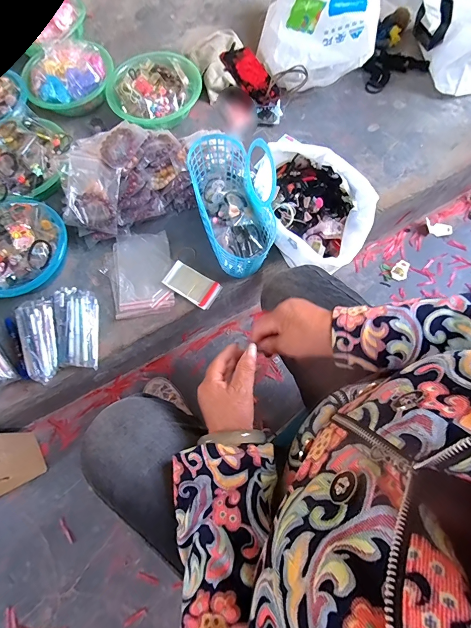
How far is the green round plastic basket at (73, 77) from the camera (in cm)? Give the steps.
Edge pixels: (21, 72), (113, 72)
Actual size ≈ 24.2 cm
Size in the image = 113 - 21 = 92 px
Focal length ≈ 330 px
Distance = focal length · actual size / size in the image = 330 · 24.2 / 92 = 86.8 cm
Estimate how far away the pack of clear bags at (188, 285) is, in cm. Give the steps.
Edge pixels: (169, 269), (215, 299)
Actual size ≈ 12.0 cm
Size in the image = √((215 - 169)² + (299 - 269)²) = 55 px
Distance = focal length · actual size / size in the image = 330 · 12.0 / 55 = 72.0 cm
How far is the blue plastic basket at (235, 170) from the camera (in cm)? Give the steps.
Edge pixels: (213, 132), (250, 276)
Actual size ≈ 31.5 cm
Size in the image = √((250 - 213)² + (276 - 132)²) = 149 px
Distance = focal length · actual size / size in the image = 330 · 31.5 / 149 = 69.8 cm
